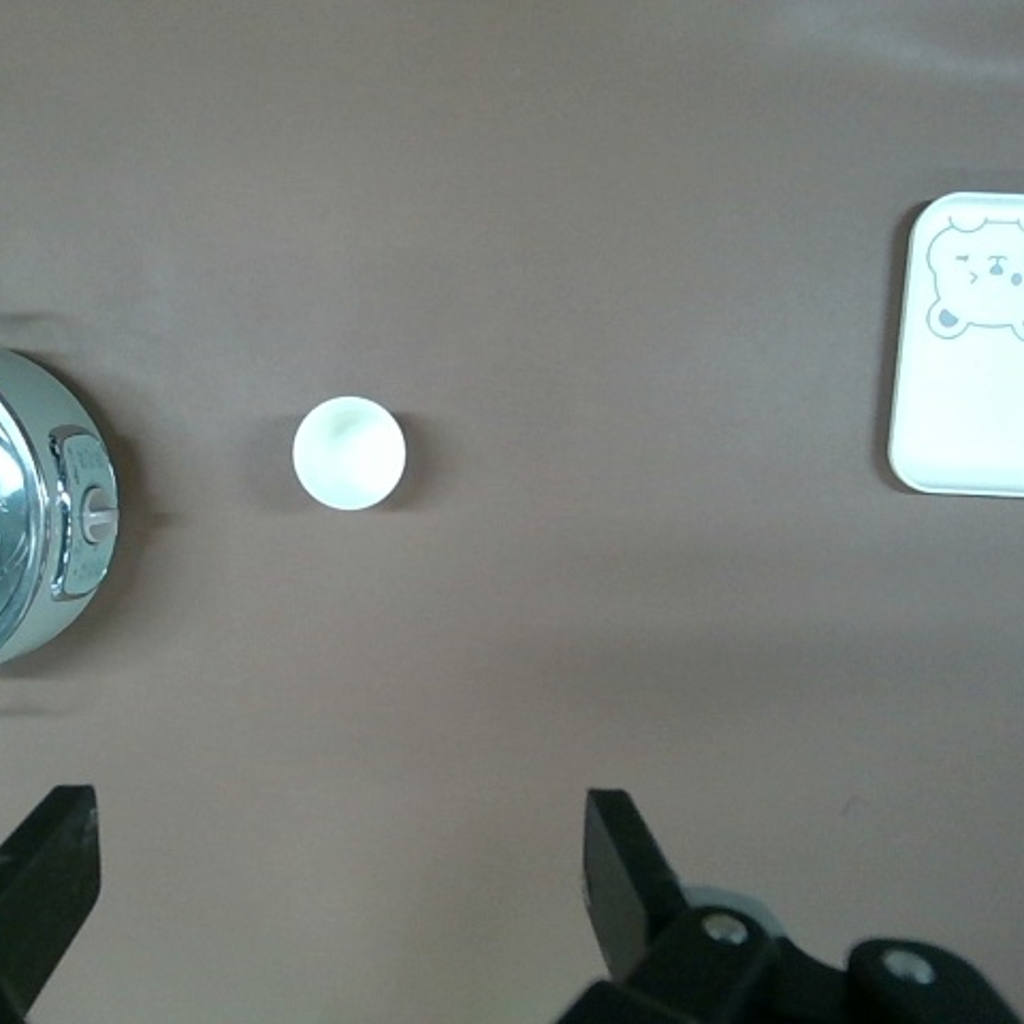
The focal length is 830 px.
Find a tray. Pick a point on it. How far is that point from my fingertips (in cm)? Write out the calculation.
Where the fingertips would meet: at (341, 833), depth ≈ 16.4 cm
Tray: at (984, 353), depth ≈ 61.2 cm
Ahead = object depth − fingertip depth = 61.2 − 16.4 = 44.8 cm
Right of the fingertips ≈ 45.2 cm
Down from the fingertips ≈ -18.8 cm
Distance = √(ahead² + right² + down²) = √(44.8² + 45.2² + (-18.8)²) = 66.4 cm
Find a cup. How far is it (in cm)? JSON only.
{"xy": [346, 455], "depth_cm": 58.1}
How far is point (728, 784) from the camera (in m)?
0.656
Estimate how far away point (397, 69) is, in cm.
62.1
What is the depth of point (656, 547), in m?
0.643
